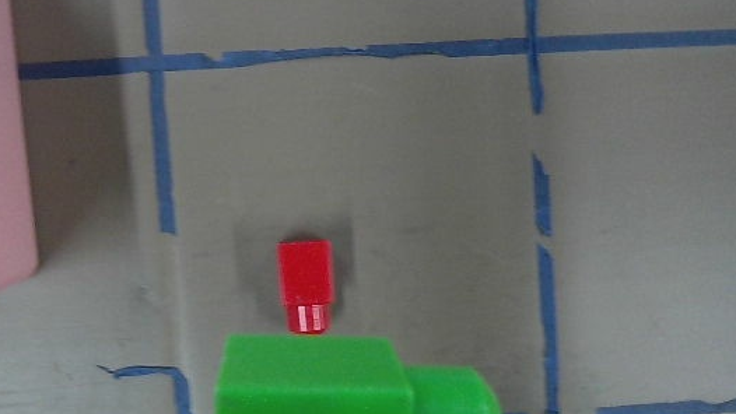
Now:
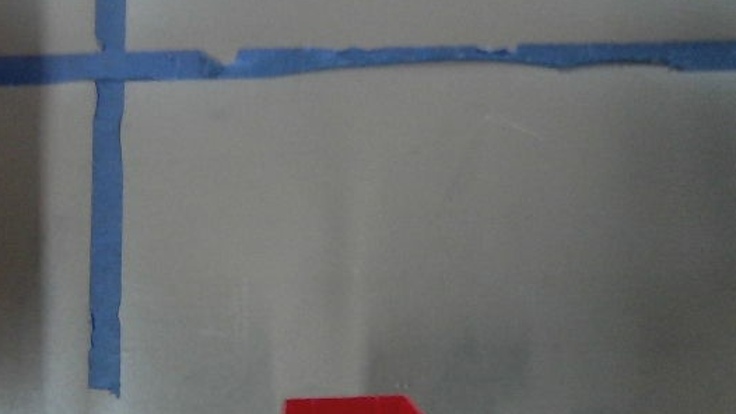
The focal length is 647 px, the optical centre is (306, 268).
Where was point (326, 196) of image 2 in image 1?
[273, 128]
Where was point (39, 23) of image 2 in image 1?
[115, 40]
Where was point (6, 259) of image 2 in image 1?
[110, 168]
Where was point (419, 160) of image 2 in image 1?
[319, 108]
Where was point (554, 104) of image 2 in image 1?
[386, 76]
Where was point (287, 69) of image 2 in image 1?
[249, 62]
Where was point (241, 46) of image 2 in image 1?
[224, 50]
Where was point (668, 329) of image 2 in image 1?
[443, 187]
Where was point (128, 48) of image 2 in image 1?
[164, 52]
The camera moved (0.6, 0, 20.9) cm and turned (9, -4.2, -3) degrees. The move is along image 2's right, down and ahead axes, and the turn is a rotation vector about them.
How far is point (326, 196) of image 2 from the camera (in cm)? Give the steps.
Match in image 1: (273, 128)
Lens distortion: small
Corrected for the turn = (273, 128) rotated by (-9, 4.2, 3) degrees = (325, 232)
Parallax in y = 232 − 196 = 36 px
Pixels from centre = 232 − 268 = -36 px
Depth = (focal length × move down − pixels from centre × move ahead) ÷ parallax = (647 × 0 − (-36) × 20.9) ÷ 36 = (0 − (-752.4)) ÷ 36 = 752.4 ÷ 36 = 20.9 cm
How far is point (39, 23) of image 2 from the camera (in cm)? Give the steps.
Match in image 1: (115, 40)
Lens distortion: small
Corrected for the turn = (115, 40) rotated by (-9, 4.2, 3) degrees = (181, 144)
Parallax in x = 181 − 39 = 142 px
Pixels from centre = 181 − 306 = -125 px
Depth = (focal length × move right − pixels from centre × move ahead) ÷ parallax = (647 × 0.6 − (-125) × 20.9) ÷ 142 = (388.2 − (-2612.5)) ÷ 142 = 3000.7 ÷ 142 = 21.1 cm
